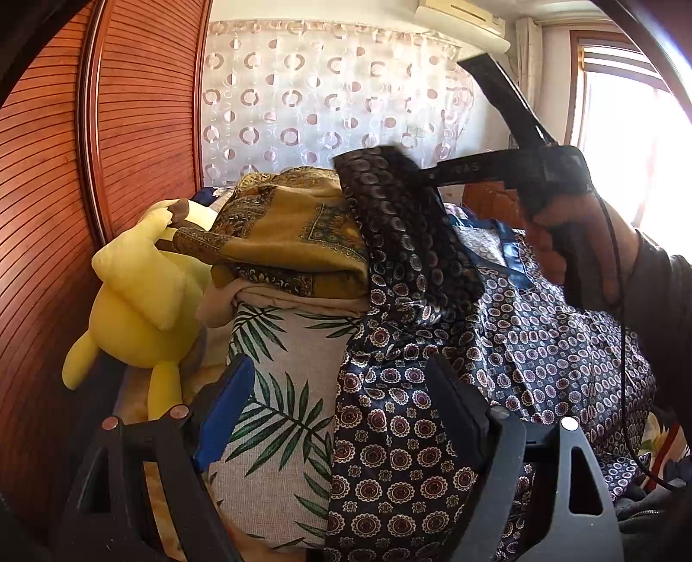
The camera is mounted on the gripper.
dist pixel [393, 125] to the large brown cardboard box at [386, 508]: Not in frame.
